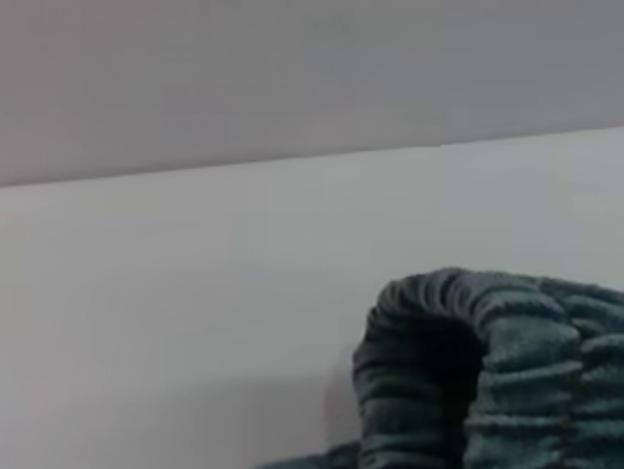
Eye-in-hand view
The z-distance from the camera to pixel (48,91) is 33 cm.
Measured from the camera, the farther of pixel (560,81) and pixel (208,452) is pixel (560,81).
The z-distance from the camera to pixel (245,236) is 34 cm.
The range from the camera to pixel (277,176) is 36 cm.
Pixel (208,452) lies at a distance from pixel (277,176) of about 9 cm.
